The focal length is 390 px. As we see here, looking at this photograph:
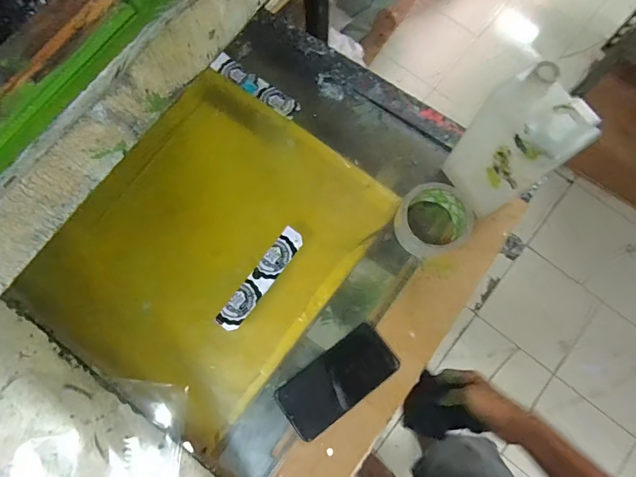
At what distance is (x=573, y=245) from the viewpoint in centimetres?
133.8

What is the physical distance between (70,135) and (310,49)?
0.462 metres

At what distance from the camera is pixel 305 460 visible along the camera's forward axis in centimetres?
48.0

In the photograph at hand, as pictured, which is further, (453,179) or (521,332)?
(521,332)

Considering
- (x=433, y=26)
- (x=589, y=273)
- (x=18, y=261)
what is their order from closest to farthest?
(x=18, y=261) → (x=589, y=273) → (x=433, y=26)

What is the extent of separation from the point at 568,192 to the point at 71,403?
1428mm

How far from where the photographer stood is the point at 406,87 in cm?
143.1

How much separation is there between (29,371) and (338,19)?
129.2 centimetres

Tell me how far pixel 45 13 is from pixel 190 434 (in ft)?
1.945

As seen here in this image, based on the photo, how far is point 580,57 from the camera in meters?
1.386

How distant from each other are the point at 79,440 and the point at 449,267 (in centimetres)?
52.4

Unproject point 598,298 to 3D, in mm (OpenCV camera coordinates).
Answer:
(902, 192, 1267)

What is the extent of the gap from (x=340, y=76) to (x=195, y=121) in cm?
23.5

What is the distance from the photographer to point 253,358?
1.776 feet

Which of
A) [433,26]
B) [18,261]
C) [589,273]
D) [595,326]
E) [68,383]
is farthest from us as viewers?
[433,26]

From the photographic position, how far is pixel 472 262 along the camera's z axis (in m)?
0.543

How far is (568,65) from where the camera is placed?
144.6 centimetres

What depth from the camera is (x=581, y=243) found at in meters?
1.340

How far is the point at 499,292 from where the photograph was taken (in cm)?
133.8

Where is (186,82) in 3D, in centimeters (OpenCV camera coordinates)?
(-8.7, -10.3, 26.1)

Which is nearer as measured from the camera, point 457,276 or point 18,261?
point 18,261

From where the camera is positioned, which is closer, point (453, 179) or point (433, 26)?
point (453, 179)

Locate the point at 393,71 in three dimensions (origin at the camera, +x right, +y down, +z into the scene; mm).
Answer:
(277, -617, 1452)
